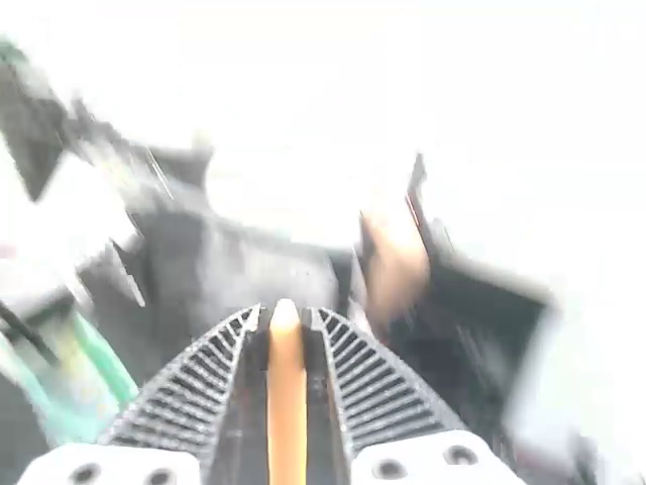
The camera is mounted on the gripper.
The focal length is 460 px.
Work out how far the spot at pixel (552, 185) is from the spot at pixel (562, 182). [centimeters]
about 1.6 cm
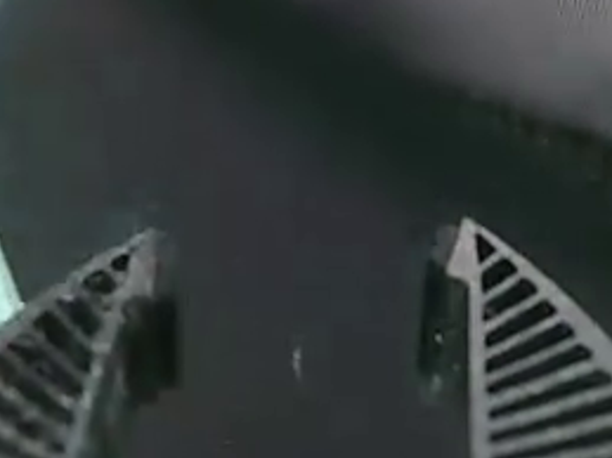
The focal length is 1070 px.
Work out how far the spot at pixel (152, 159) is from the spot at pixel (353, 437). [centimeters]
about 15.1 cm
